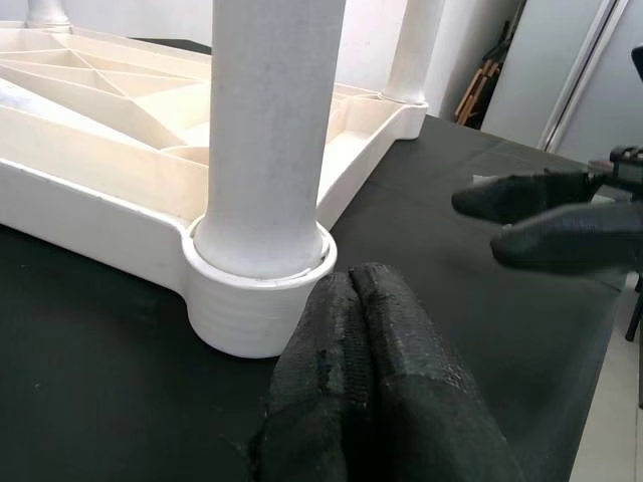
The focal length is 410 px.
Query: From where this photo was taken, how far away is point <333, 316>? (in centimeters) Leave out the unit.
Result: 7.2
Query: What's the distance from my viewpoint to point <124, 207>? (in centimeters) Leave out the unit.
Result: 17.4
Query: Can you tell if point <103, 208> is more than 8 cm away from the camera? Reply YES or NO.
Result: YES
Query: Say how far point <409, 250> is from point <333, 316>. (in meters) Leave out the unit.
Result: 0.207
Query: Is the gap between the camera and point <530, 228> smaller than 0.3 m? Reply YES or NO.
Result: YES
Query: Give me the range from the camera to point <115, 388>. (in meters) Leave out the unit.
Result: 0.153
